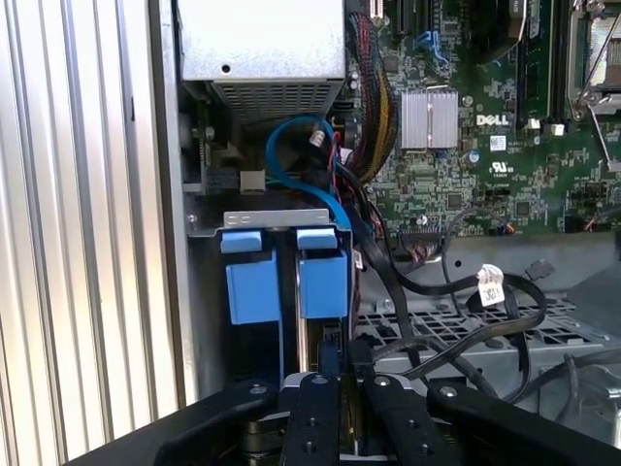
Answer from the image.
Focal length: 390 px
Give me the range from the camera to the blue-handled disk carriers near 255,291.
~164 mm
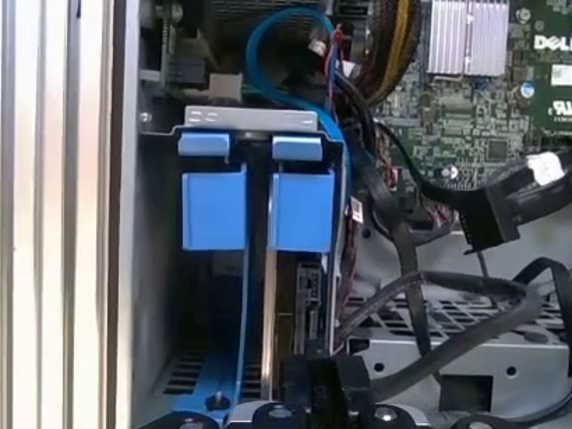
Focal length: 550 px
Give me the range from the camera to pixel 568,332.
~254 mm
